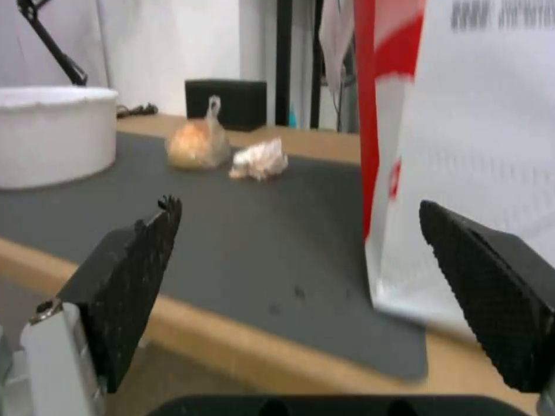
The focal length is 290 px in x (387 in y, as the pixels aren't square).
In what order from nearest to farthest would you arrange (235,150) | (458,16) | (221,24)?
(458,16)
(235,150)
(221,24)

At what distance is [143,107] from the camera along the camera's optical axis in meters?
0.977

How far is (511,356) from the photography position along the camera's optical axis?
0.077m

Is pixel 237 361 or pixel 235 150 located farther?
pixel 235 150

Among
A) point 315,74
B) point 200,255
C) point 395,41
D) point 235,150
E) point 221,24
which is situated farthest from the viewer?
point 315,74

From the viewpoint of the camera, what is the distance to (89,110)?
41.7 cm

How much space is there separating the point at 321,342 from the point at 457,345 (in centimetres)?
9.6

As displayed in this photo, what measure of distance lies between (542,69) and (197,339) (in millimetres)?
253

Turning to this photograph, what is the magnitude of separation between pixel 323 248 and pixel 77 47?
1.137m

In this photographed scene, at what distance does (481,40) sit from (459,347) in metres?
0.152

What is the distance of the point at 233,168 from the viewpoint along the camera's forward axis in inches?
18.52

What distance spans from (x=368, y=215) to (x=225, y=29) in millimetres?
757

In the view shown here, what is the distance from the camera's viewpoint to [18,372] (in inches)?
2.46

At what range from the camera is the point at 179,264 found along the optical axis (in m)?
0.282

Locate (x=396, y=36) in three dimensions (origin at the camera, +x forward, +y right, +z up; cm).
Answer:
(19.7, 8.2, 8.9)

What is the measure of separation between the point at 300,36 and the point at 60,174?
975mm

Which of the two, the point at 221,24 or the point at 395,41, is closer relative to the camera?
the point at 395,41

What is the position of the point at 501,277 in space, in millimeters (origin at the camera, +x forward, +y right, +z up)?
(80, 63, -15)

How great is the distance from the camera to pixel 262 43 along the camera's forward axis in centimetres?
96.4

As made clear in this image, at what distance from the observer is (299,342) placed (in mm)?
212

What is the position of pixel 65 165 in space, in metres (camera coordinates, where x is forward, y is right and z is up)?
(0.414, -0.309, 0.047)

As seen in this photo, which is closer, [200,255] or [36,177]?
[200,255]

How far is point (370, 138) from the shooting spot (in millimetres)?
238
